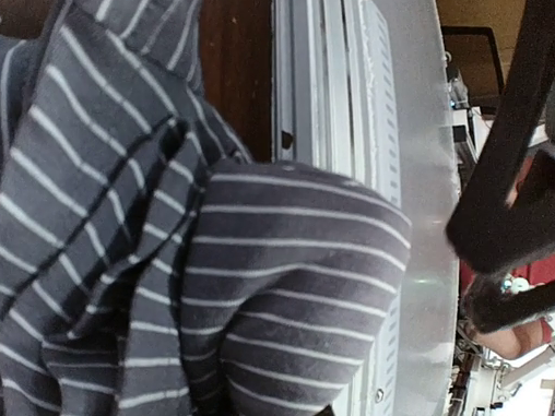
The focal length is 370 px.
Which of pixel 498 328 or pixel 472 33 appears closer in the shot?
pixel 498 328

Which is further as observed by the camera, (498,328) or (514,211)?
(498,328)

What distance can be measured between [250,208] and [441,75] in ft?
1.929

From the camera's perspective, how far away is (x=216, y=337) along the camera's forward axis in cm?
6.8

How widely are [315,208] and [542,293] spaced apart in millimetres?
88

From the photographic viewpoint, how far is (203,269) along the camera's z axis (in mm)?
68

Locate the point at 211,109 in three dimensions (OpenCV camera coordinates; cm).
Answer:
(-1.5, -2.3, 8.3)

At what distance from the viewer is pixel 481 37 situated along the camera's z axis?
135.8cm

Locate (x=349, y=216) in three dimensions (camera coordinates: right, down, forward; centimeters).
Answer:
(1.5, 0.2, 7.4)

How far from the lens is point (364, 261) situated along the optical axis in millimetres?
74

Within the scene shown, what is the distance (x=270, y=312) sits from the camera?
0.069m

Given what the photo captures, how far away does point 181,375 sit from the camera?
63 millimetres

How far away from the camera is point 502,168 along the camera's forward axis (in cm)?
7.2

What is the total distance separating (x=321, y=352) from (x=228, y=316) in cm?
2.0

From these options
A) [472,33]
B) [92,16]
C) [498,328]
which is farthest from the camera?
[472,33]

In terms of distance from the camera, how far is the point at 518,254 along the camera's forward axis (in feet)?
0.207

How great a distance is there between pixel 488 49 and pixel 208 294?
1763 millimetres

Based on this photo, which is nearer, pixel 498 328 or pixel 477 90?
pixel 498 328

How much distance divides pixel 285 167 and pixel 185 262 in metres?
0.028

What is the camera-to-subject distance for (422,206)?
1.098 ft

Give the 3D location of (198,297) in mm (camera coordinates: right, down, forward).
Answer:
(-15, 17, 67)

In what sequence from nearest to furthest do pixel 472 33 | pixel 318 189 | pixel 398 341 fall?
1. pixel 318 189
2. pixel 398 341
3. pixel 472 33
